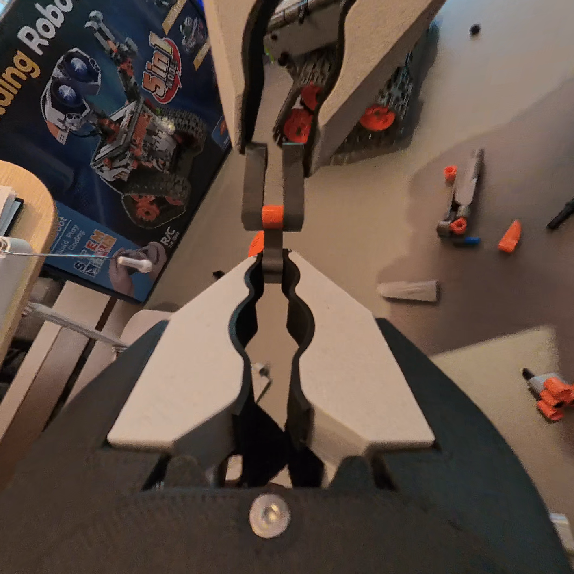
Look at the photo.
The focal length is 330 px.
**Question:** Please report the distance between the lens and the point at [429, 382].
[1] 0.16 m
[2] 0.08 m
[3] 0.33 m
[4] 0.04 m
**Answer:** 2

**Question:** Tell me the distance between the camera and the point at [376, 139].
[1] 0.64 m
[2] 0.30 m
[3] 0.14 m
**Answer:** 2

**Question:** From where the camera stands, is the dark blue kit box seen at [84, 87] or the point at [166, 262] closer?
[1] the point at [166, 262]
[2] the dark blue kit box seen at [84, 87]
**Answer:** 2

